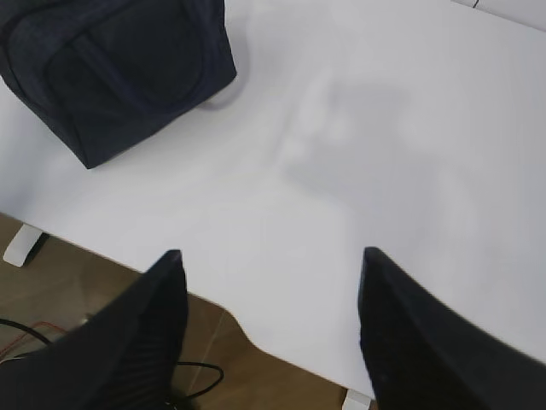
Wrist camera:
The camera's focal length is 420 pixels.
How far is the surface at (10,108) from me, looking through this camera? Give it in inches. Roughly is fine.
21 in.
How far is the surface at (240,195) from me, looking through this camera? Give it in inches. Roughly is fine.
20 in.
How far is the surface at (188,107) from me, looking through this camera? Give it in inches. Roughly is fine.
20 in.
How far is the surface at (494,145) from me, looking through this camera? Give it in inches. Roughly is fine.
22 in.
